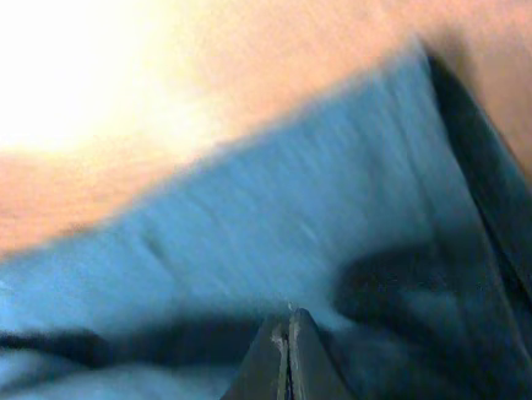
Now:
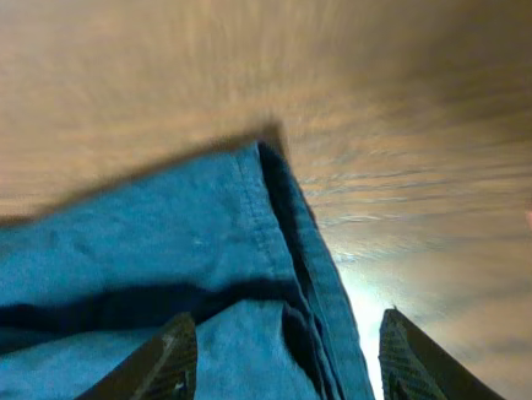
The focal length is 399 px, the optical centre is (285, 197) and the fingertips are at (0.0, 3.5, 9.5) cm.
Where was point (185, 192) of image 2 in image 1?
[299, 151]
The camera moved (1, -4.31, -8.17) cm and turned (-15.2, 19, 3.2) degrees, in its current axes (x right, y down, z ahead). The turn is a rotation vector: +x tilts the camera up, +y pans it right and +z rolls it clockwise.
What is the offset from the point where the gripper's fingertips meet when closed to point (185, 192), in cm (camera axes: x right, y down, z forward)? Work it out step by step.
Match in image 1: (299, 151)
Lens distortion: small
With the camera's turn undone = (299, 151) rotated by (15.2, -19, -3.2) degrees = (152, 35)
Parallax in y = 35 - 192 = -157 px
Pixels from centre = 35 - 197 = -162 px
Depth = (focal length * move down - pixels from centre * move ahead) / parallax = (399 * (-4.31) - (-162) * (-8.17)) / (-157) = (-1719.69 - 1323.54) / (-157) = -3043.23 / (-157) = 19.4 cm
Right of the camera = (x - centre x) * depth / focal length = (185 - 285) * 19.4 / 399 = -4.9 cm
Down from the camera = (y - centre y) * depth / focal length = (192 - 197) * 19.4 / 399 = -0.2 cm
Offset = (right, down, depth) - fingertips = (-4.9, -0.2, 19.4) - (0.0, 3.5, 9.5) = (-4.9, -3.7, 9.9) cm
Between the fingers? no
